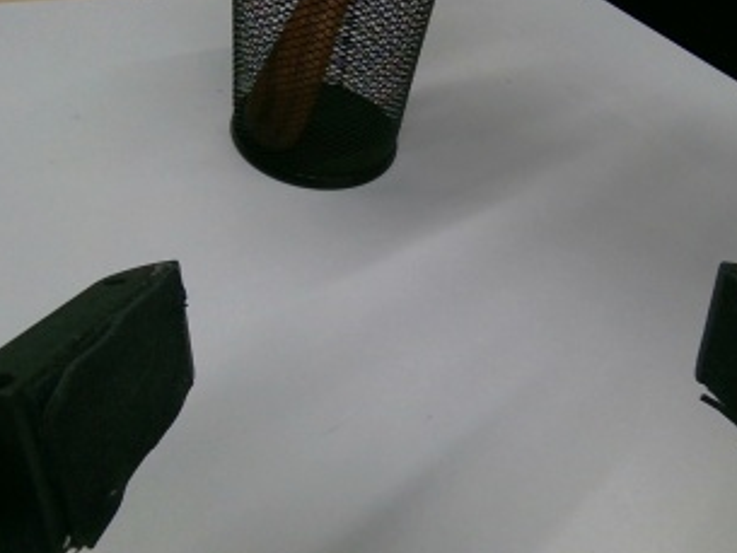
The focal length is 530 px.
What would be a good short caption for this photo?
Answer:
Mesh holder between gripper fingers
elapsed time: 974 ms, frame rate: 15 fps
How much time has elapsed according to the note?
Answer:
The elapsed time is 974 ms.
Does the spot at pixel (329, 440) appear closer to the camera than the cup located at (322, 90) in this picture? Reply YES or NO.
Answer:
YES
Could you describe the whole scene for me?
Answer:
A pale, mostly empty surface fills the view, with soft shadows falling across it. Near the top stands a dark mesh container holding a long brown item, and its upper part is cut off by the frame. Dark gripper fingers reach in from the left and right edges.
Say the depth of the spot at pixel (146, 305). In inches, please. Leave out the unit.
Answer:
3.2
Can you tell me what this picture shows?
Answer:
A dark wire mesh holder with a brown object inside stands on a white surface, with two dark gripper fingers in the foreground.
